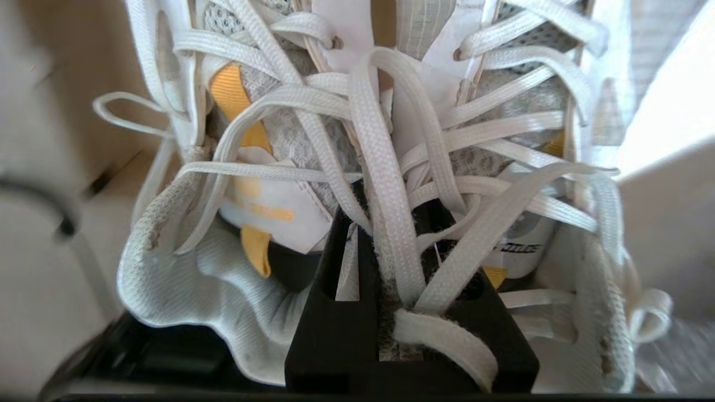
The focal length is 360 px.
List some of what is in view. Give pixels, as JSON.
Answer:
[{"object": "shoes", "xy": [268, 145]}]

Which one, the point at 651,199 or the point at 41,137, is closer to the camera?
the point at 41,137

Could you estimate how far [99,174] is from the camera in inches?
14.60

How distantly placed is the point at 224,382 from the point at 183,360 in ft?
0.191

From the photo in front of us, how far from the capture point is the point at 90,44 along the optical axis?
32.3 centimetres

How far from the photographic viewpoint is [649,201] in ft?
1.618

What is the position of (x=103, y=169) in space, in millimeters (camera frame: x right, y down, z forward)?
(-263, -34, 369)

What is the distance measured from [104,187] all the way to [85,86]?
0.341ft

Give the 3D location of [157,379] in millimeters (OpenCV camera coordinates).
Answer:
(-235, 207, 417)

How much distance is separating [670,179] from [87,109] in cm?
68.3

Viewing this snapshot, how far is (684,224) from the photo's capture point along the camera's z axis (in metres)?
0.509

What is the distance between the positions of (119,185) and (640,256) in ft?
2.347

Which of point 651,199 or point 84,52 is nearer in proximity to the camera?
point 84,52

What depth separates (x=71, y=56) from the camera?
32.2cm

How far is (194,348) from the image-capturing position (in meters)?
0.436

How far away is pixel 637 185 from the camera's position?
1.574ft

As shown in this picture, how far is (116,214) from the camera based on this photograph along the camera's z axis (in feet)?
1.298
